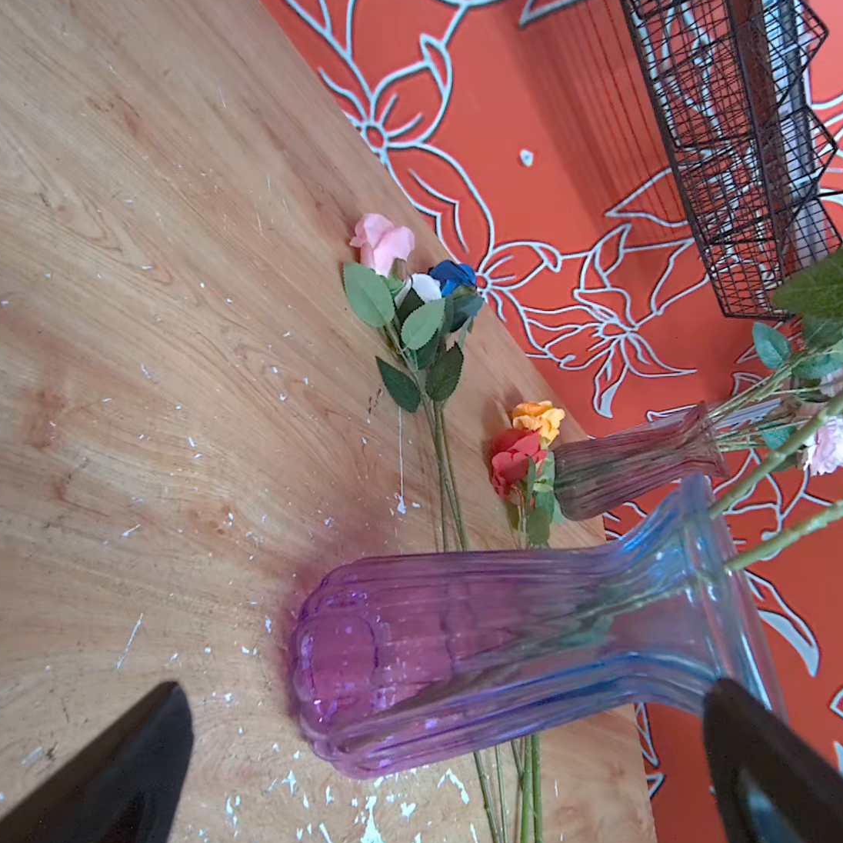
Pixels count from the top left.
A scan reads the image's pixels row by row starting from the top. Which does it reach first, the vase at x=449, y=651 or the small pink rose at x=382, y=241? The small pink rose.
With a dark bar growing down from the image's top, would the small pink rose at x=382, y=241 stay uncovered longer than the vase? No.
